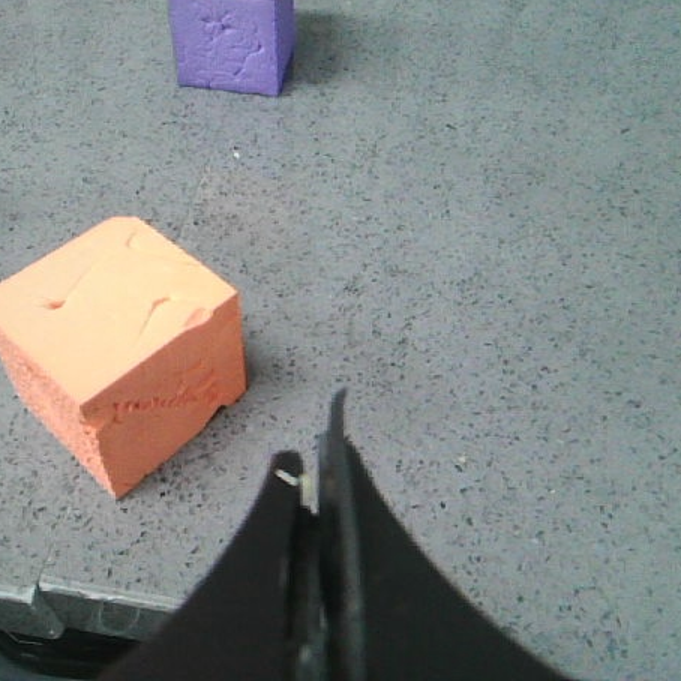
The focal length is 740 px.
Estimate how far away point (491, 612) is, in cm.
23.6
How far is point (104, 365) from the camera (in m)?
0.224
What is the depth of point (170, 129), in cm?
40.3
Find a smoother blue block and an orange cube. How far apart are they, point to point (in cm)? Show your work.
Smoother blue block: pixel (233, 36), depth ≈ 40.1 cm
Orange cube: pixel (116, 332), depth ≈ 23.3 cm
Gap in the image plane ≈ 15.5 cm
Depth gap = 40.1 - 23.3 = 16.8 cm
Distance = √(gap in the image plane² + depth gap²) = √(15.5² + 16.8²) = 22.9 cm
